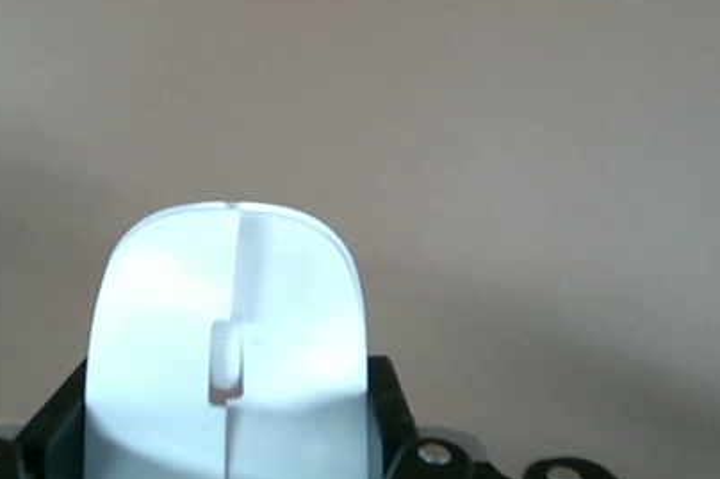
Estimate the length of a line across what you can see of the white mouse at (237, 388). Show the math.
True size ≈ 5.4 cm
Endpoints: (86, 388), (366, 388)
Size in the image = 366 − 86 = 280 px
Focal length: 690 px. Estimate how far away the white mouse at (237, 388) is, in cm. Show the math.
Depth = focal length × true size / size in the image = 690 × 5.4 / 280 = 13.3 cm
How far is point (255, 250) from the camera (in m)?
0.137
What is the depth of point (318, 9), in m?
0.329
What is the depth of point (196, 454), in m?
0.129
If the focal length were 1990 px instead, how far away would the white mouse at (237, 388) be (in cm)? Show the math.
Depth = focal length × true size / size in the image = 1990 × 5.4 / 280 = 38.4 cm
